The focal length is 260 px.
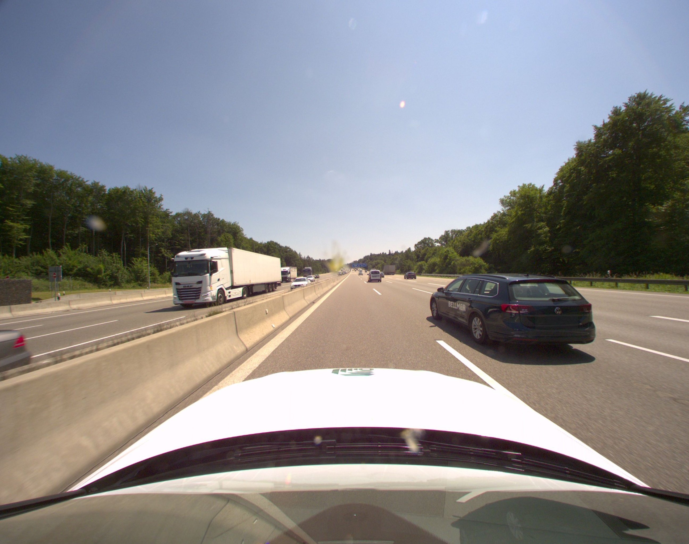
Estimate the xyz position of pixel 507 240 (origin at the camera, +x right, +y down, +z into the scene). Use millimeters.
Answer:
(29910, -5545, 48790)

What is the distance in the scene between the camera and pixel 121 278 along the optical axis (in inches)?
2021

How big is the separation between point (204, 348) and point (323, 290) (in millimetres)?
15272

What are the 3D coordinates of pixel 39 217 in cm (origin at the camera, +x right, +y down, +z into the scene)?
(-7540, -1263, 6279)

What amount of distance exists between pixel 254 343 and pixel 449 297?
16.5 ft

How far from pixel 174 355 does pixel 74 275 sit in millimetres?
69485

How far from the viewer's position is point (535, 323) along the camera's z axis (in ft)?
12.2

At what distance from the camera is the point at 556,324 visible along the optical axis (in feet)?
11.0

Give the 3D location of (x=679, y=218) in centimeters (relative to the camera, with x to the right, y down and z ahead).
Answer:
(3543, -551, 2763)

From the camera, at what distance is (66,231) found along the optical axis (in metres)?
69.7

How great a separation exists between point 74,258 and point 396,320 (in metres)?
67.4

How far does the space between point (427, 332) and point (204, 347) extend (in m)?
4.78

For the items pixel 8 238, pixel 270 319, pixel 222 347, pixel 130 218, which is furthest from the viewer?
pixel 130 218

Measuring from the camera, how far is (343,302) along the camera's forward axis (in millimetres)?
13201

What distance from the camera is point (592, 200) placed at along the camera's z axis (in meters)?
33.2

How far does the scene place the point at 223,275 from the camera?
17914mm

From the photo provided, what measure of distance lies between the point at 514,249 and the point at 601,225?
46.1ft

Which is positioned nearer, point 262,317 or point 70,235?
point 262,317

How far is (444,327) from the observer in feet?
22.7

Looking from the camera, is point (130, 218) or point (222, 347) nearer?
point (222, 347)

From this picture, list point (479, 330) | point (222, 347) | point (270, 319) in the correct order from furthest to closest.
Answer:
point (270, 319), point (479, 330), point (222, 347)

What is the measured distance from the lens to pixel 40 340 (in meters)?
4.36

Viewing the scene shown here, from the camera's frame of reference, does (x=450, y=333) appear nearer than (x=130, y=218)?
Yes
